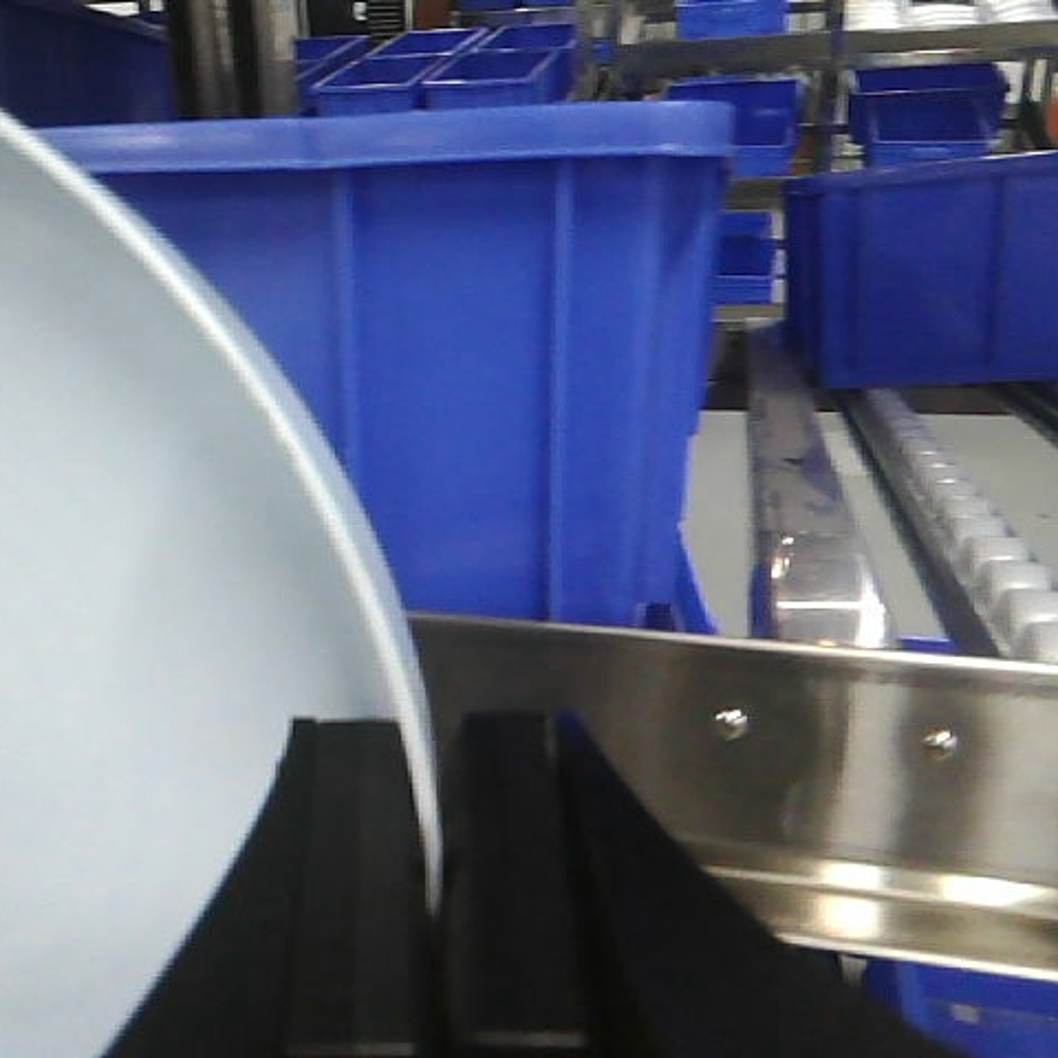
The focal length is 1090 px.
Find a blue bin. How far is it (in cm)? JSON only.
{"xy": [981, 270], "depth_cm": 83.2}
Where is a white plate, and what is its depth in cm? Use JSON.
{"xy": [51, 560], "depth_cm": 13.6}
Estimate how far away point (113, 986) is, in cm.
14.5
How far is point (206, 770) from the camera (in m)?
0.137
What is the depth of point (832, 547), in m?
0.420
